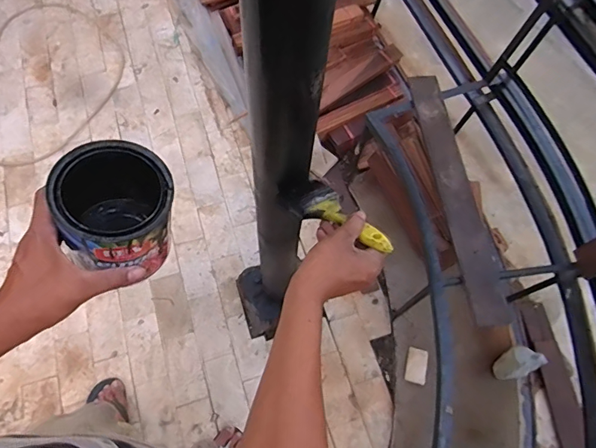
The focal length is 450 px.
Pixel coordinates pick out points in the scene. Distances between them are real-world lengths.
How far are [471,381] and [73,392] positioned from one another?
4.033 feet

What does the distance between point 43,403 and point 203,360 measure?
0.475 meters

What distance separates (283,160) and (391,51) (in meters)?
1.403

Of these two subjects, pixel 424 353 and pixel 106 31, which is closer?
pixel 424 353

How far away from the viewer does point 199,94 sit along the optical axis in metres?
1.814

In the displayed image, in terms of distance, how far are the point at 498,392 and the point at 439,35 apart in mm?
1311

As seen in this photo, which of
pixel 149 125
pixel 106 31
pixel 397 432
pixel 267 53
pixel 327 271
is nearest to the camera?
pixel 267 53

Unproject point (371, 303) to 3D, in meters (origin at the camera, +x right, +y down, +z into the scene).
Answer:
(0.250, 0.272, 1.519)

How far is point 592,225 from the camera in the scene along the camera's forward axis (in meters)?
1.226

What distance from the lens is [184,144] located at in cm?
170.3

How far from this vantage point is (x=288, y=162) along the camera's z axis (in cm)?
62.2

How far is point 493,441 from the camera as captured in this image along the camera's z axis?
133.2 cm

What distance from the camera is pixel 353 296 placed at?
1.525 metres

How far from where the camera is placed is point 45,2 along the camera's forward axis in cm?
195.8

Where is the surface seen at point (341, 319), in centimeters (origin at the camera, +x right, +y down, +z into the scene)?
(14.8, 32.1, 149.6)

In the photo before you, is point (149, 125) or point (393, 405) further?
point (149, 125)

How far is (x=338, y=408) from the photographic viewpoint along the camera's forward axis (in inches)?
53.07

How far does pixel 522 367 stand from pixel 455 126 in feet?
2.774

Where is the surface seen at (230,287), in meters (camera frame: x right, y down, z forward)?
(-0.226, 0.212, 1.497)

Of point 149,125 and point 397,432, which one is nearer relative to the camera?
point 397,432

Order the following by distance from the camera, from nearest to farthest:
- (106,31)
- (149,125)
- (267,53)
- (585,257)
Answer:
(267,53), (585,257), (149,125), (106,31)

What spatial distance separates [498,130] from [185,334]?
49.01 inches

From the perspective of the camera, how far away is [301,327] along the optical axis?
1.577 ft
